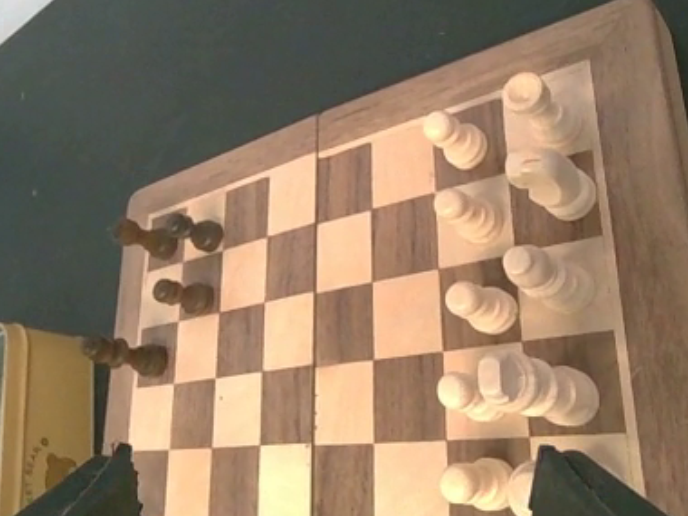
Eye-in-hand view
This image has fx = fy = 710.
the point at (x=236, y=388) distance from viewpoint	31 cm.
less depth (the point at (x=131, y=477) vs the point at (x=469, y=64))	The point at (x=131, y=477).
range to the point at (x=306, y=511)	27 cm.
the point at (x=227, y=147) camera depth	40 cm.
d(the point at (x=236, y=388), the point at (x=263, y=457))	3 cm.
